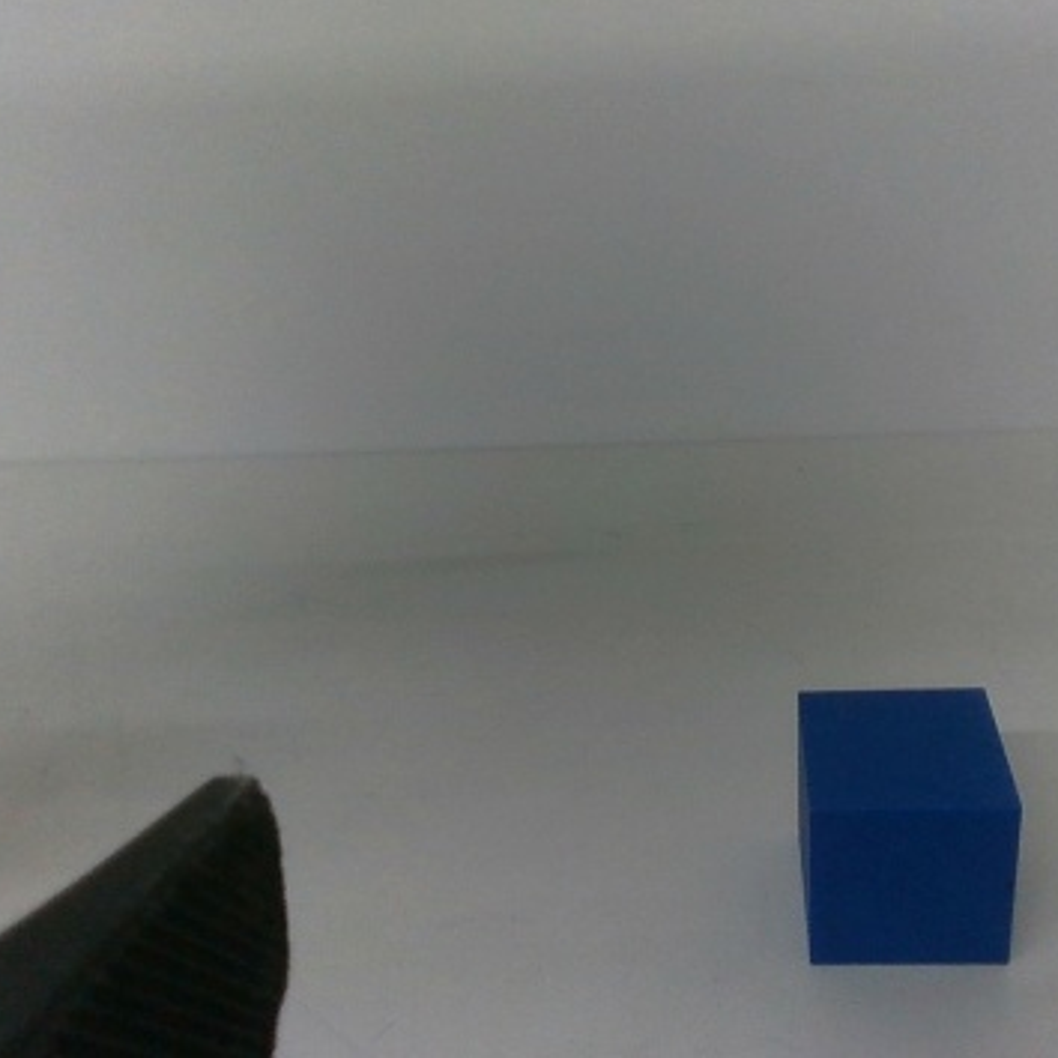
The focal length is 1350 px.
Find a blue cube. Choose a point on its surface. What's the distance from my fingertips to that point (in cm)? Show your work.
Where the fingertips would meet: at (697, 877), depth ≈ 11.9 cm
Blue cube: at (910, 799), depth ≈ 32.1 cm
Ahead = object depth − fingertip depth = 32.1 − 11.9 = 20.2 cm
Right of the fingertips ≈ 6.2 cm
Down from the fingertips ≈ 3.5 cm
Distance = √(ahead² + right² + down²) = √(20.2² + 6.2² + 3.5²) = 21.4 cm
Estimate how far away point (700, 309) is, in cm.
62.9
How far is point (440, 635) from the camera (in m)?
0.502
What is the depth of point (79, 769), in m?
0.436
